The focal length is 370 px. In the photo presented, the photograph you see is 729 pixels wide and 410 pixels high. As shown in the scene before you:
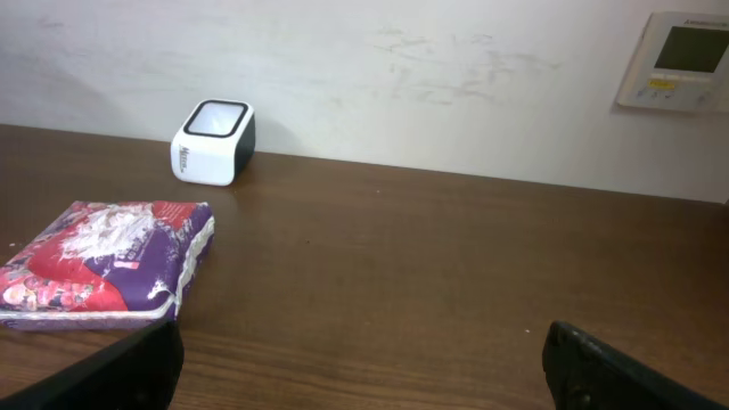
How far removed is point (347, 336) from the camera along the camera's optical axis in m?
0.308

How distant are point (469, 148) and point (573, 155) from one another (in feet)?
0.549

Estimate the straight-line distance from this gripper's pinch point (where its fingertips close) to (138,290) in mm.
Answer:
236

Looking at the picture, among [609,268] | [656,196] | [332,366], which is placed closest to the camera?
[332,366]

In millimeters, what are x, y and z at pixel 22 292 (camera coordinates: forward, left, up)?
(261, 242, -63)

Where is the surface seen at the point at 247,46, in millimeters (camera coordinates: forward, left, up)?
(559, 173, 240)

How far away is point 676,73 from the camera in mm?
524

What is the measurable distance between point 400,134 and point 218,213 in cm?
31.0

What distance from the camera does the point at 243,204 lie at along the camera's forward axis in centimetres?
48.2

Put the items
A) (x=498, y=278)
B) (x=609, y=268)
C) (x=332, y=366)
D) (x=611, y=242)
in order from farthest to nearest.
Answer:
(x=611, y=242), (x=609, y=268), (x=498, y=278), (x=332, y=366)

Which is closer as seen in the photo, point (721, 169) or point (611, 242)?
point (611, 242)

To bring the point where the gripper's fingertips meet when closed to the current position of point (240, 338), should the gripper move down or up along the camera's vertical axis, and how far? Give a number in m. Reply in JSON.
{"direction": "down", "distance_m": 0.074}

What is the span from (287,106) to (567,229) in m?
0.454

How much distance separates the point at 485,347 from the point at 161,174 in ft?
1.586

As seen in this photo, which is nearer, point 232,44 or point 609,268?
point 609,268

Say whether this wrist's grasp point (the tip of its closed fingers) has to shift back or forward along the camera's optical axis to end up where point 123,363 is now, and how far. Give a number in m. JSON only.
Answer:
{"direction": "back", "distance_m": 0.022}

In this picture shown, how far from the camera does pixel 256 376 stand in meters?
0.269

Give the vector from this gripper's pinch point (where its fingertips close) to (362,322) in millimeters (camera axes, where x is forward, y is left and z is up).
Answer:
(227, -2, -69)

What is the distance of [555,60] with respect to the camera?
531 mm

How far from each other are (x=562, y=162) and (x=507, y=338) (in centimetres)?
39.6

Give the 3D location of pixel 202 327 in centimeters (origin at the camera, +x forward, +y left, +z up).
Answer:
(30.3, 13.1, -10.2)

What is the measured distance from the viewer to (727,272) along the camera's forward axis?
0.438 m

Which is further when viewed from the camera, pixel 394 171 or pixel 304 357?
pixel 394 171

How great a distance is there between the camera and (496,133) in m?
0.591

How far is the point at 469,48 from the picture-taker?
533 mm

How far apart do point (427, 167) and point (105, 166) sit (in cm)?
50.1

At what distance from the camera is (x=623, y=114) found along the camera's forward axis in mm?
559
